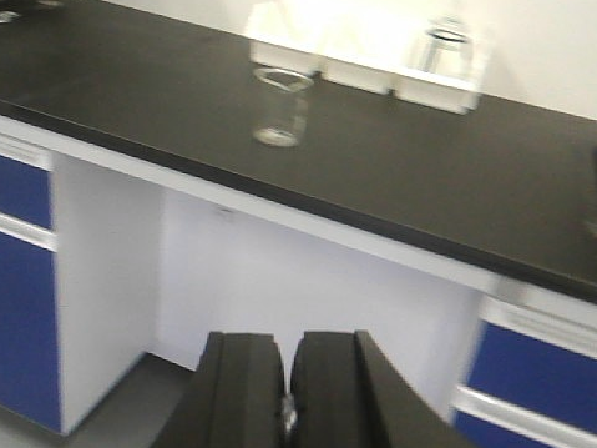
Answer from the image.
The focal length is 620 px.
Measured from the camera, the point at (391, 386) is 9.9 centimetres away.
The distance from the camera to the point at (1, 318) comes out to 112.5 centimetres.
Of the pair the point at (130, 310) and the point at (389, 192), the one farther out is the point at (130, 310).
